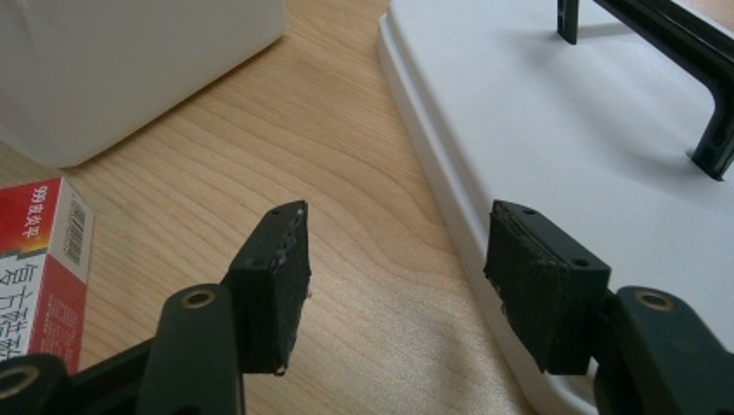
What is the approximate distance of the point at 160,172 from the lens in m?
0.171

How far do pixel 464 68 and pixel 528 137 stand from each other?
5.1 cm

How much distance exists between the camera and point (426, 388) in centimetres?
11.7

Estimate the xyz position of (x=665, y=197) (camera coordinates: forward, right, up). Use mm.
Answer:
(127, 102, 3)

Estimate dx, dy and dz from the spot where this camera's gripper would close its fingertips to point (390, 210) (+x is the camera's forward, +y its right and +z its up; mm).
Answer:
(46, 1, 5)

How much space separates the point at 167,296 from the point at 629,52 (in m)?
0.234

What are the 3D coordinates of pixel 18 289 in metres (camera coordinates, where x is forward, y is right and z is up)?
(0.111, -0.103, -0.025)

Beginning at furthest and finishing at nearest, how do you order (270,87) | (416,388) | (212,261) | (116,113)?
(270,87), (116,113), (212,261), (416,388)

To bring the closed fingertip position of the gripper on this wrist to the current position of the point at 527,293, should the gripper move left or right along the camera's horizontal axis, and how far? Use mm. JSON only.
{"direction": "right", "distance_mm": 25}

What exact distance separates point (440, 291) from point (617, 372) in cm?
7.4

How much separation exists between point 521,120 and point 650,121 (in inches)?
2.02

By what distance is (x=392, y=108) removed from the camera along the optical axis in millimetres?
200

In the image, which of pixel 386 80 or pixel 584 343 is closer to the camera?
pixel 584 343

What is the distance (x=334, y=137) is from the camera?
0.185 meters

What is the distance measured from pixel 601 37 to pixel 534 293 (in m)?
0.180

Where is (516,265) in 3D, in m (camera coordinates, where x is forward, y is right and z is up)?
(0.082, 0.033, -0.013)

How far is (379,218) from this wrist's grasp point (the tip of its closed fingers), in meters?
0.044

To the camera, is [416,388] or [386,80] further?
[386,80]

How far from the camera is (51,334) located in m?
0.110

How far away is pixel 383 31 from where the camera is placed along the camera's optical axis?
21.5 centimetres

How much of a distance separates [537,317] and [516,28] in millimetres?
175

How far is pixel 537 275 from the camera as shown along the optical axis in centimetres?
7.5

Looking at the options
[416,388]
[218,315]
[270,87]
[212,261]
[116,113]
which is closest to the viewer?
[218,315]

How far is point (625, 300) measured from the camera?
0.064m

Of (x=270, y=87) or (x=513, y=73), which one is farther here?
(x=270, y=87)

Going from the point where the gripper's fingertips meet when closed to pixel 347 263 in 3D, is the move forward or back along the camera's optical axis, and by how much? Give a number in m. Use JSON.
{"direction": "forward", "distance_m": 0.031}

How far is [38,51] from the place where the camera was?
13.2 centimetres
